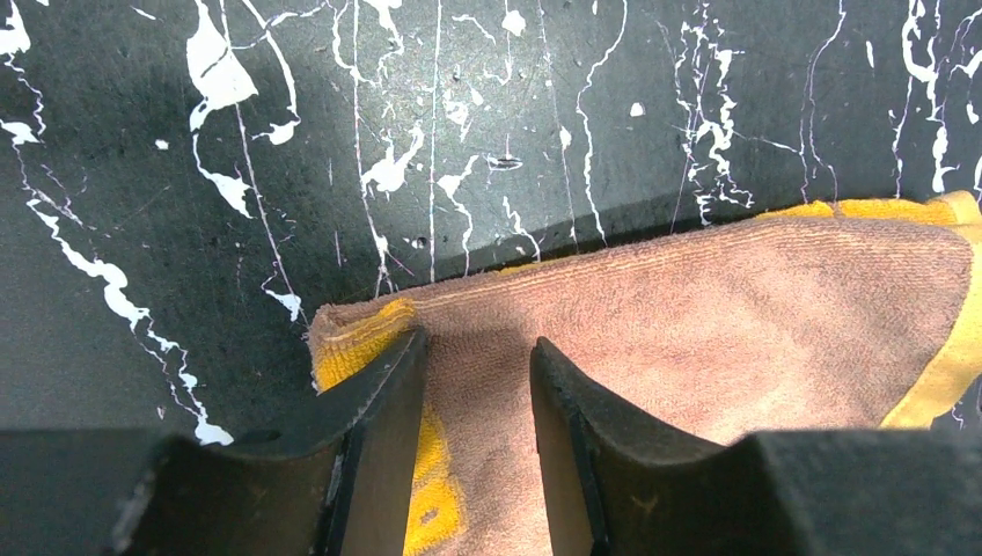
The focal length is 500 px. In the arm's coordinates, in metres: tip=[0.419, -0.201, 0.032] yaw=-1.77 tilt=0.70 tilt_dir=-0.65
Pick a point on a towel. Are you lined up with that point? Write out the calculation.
Towel: pixel (789, 319)
Where the gripper would land if lowered vertically: (475, 346)
Offset right in the image ≈ 0.109 m
Offset up in the image ≈ 0.000 m
Image right, in the arm's axes = (cos(yaw), sin(yaw)) = (cos(-1.77), sin(-1.77)) = (-0.198, -0.980)
Image up, in the arm's axes = (-sin(yaw), cos(yaw)) = (0.980, -0.198)
Move = offset right × image right + offset up × image up = 0.109 × (-0.198, -0.980) + 0.000 × (0.980, -0.198) = (-0.022, -0.107) m
New position = tip + move = (0.419, -0.201) + (-0.022, -0.107) = (0.397, -0.308) m
Length of the move = √((-0.022)² + (-0.107)²) = 0.109 m
Lined up (within 0.02 m)? 0.109 ≥ 0.02, so no
